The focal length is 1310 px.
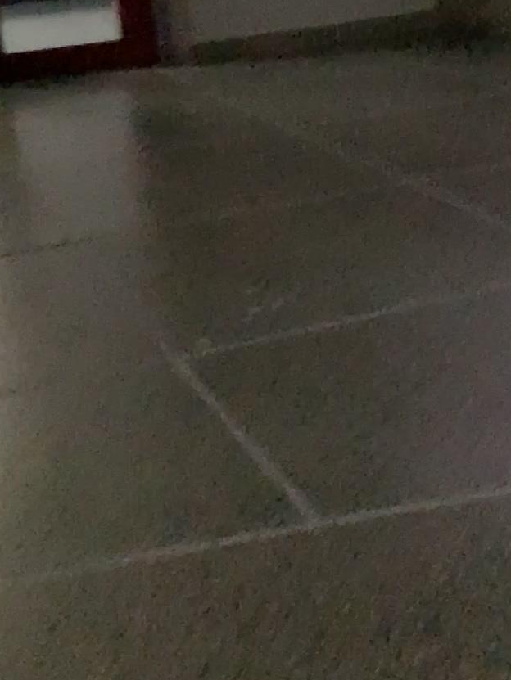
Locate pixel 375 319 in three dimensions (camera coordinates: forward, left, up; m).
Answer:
(1.99, -0.18, 0.03)

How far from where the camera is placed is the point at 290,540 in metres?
1.41

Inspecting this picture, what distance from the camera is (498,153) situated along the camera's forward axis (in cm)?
289

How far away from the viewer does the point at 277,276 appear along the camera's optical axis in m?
2.22

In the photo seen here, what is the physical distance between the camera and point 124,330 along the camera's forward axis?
2.04 m

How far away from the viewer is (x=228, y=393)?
1.79 meters

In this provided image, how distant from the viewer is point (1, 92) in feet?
13.5

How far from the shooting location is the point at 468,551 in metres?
1.36

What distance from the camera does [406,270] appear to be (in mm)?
2191

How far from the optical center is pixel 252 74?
418 centimetres
